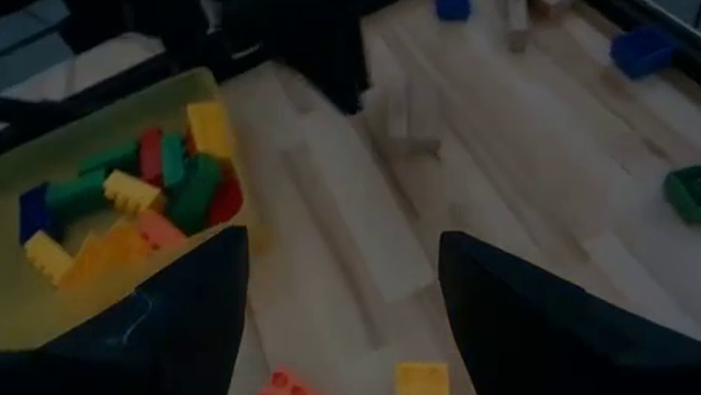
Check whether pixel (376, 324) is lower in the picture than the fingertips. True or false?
True.

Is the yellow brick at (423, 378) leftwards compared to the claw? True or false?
False.

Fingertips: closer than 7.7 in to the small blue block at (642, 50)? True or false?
False.

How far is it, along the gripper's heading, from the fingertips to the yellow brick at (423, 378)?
0.144 m.

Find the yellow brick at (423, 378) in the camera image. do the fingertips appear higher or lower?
Higher.

